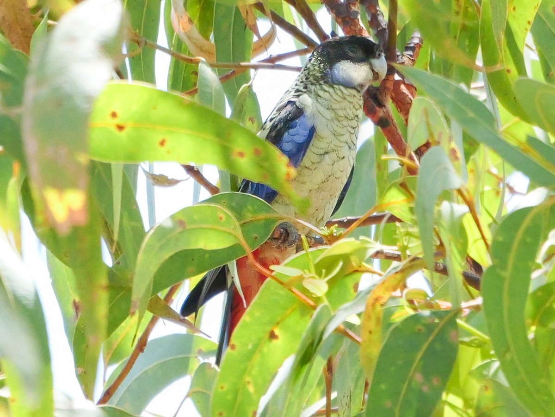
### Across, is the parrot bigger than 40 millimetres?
yep

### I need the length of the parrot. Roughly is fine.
255 millimetres

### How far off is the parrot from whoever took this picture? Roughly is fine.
744 millimetres

